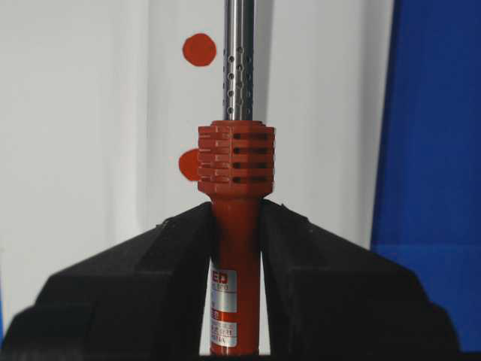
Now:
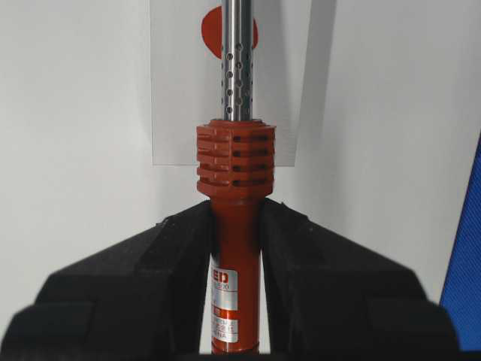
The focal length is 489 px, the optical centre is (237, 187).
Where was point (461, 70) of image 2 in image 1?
[357, 164]
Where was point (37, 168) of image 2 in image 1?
[61, 236]
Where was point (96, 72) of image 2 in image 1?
[107, 169]
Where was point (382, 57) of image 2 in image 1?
[303, 157]
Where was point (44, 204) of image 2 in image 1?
[64, 263]
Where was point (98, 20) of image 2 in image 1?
[110, 135]
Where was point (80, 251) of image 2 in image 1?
hidden
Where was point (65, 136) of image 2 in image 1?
[83, 213]
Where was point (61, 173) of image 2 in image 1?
[78, 240]
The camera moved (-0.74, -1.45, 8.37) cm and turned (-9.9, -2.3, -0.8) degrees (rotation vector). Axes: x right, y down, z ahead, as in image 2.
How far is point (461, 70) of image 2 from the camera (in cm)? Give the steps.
Same point in image 1: (357, 164)
Lens distortion: small
Corrected for the turn = (357, 164) rotated by (9.9, 2.3, 0.8) degrees = (382, 79)
Parallax in x = 382 - 461 = -79 px
Pixels from centre = 382 - 237 = 145 px
Depth = (focal length * move right - pixels from centre * move ahead) / parallax = (489 * (-0.74) - 145 * 8.37) / (-79) = (-361.86 - 1213.65) / (-79) = -1575.51 / (-79) = 19.9 cm
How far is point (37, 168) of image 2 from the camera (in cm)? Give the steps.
Same point in image 1: (61, 236)
Lens distortion: small
Corrected for the turn = (61, 236) rotated by (9.9, 2.3, 0.8) degrees = (83, 149)
Parallax in x = 83 - 37 = 46 px
Pixels from centre = 83 - 237 = -154 px
Depth = (focal length * move right - pixels from centre * move ahead) / parallax = (489 * (-0.74) - (-154) * 8.37) / 46 = (-361.86 - (-1288.98)) / 46 = 927.12 / 46 = 20.2 cm
